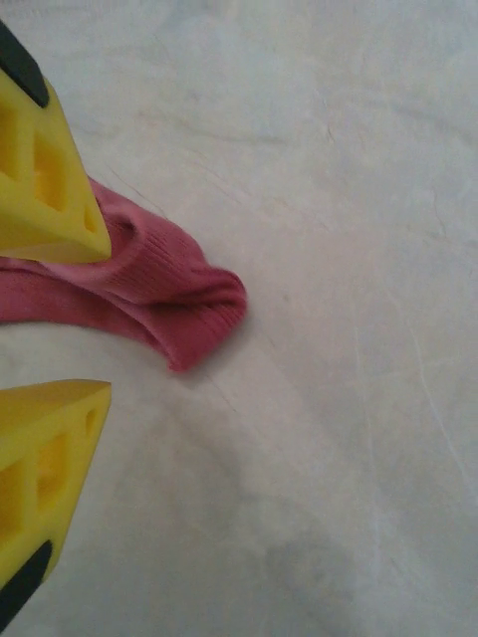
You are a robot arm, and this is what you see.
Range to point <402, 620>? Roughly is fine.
3 inches
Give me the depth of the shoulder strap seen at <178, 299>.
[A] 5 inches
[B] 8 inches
[A]
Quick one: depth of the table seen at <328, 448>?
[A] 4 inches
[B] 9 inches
[A]
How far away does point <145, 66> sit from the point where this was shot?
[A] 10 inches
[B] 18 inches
[A]
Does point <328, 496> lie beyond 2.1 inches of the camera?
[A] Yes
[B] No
[A]
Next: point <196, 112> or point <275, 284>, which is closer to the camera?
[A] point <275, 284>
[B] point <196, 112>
[A]
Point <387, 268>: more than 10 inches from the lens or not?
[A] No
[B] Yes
[A]
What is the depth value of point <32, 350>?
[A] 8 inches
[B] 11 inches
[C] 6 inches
[C]
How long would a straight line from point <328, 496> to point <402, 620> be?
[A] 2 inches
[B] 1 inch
[B]
